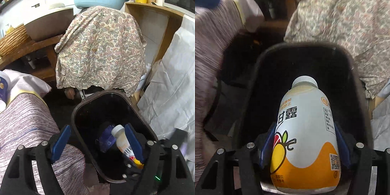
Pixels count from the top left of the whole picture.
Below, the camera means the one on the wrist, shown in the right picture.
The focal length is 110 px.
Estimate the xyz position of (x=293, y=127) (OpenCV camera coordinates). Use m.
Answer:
(0.000, 0.023, 0.085)

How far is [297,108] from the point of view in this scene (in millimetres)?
97

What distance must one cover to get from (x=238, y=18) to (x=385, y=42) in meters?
0.518

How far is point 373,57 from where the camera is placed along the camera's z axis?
37.9cm

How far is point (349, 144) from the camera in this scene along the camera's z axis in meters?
0.071

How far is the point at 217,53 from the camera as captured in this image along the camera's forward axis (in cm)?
11.7

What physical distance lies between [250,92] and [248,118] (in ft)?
0.160

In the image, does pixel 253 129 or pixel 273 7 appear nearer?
pixel 253 129

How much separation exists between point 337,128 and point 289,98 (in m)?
0.056

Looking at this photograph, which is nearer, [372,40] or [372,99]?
[372,40]

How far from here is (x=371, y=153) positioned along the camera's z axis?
2.21 inches

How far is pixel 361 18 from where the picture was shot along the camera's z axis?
0.271 metres

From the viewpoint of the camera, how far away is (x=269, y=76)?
10.70 inches

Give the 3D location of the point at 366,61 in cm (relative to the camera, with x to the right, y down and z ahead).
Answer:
(34.3, -17.0, 41.4)

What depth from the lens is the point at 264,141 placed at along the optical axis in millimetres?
84

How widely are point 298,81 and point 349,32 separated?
391 mm

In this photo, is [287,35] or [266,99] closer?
[266,99]
